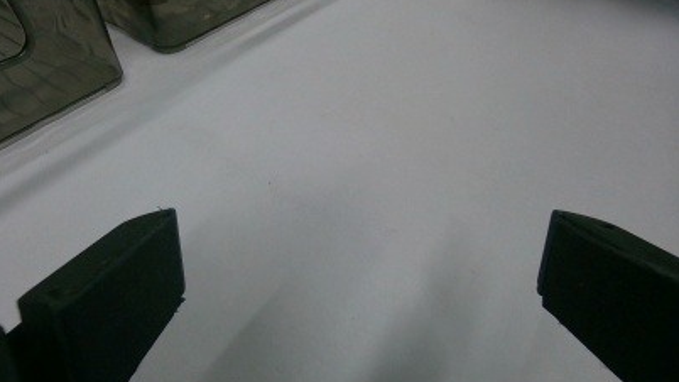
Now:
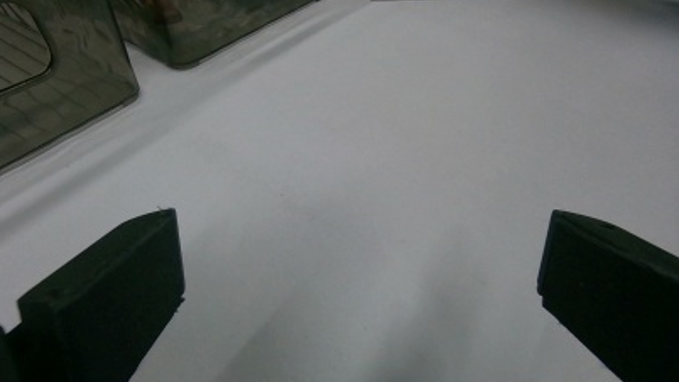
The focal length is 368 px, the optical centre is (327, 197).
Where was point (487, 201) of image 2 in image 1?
[479, 190]
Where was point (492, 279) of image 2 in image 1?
[483, 269]
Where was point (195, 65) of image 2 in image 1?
[181, 48]
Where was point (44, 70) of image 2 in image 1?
[19, 51]
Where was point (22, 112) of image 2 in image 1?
out of view
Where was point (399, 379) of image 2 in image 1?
[389, 370]
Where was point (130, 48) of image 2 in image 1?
[113, 29]
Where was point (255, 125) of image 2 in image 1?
[244, 112]
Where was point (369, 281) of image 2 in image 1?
[359, 271]
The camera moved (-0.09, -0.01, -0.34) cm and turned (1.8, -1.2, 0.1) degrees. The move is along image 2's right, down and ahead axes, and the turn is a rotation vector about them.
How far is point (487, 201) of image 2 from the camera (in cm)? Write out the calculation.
Same point in image 1: (479, 190)
Lens distortion: small
Corrected for the turn = (479, 190) rotated by (-1.8, 1.2, -0.1) degrees = (488, 201)
Disparity in x = 488 - 487 = 1 px, too small to triangulate
Estimated depth ~ 17.1 cm
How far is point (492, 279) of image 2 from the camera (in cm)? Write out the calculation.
Same point in image 1: (483, 269)
Lens distortion: small
Corrected for the turn = (483, 269) rotated by (-1.8, 1.2, -0.1) degrees = (493, 282)
Disparity in y = 282 - 279 = 3 px, too small to triangulate
Estimated depth ~ 14.6 cm
